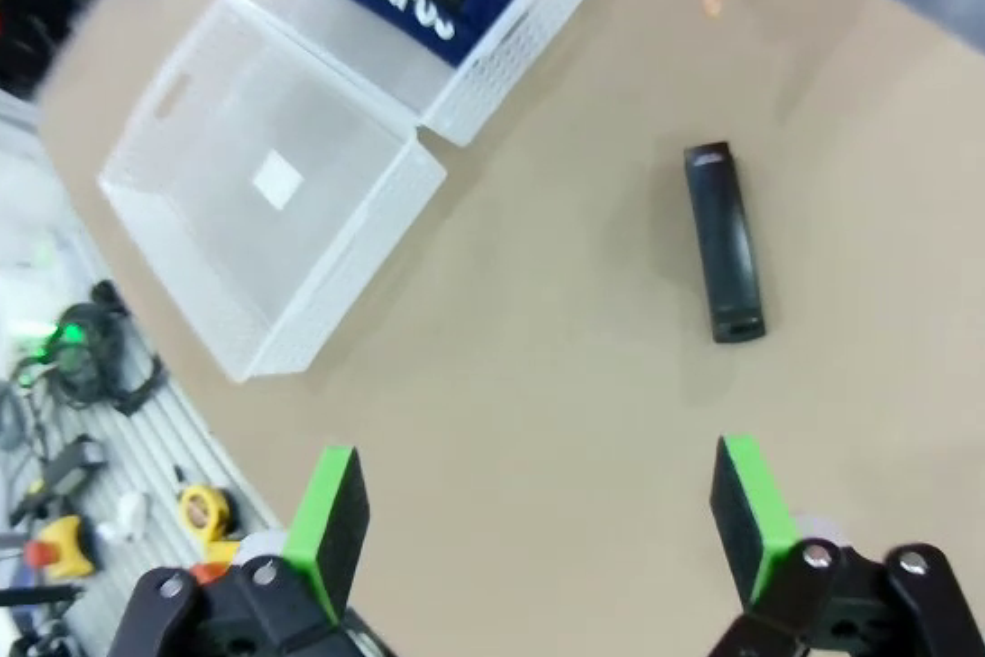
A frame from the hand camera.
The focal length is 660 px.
the black stapler at pixel column 726, row 242 grasp width:
0.031 m
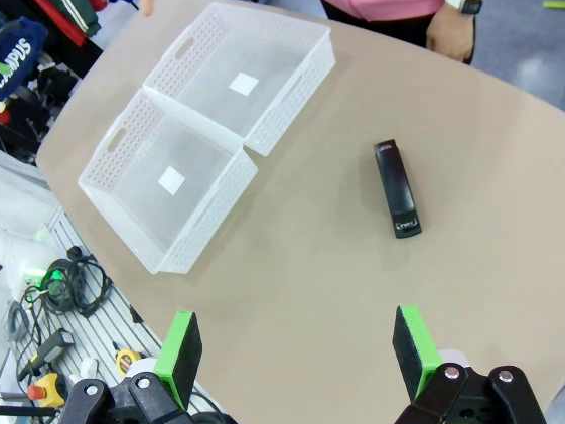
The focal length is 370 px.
the stapler at pixel column 397, row 189 grasp width:
0.031 m
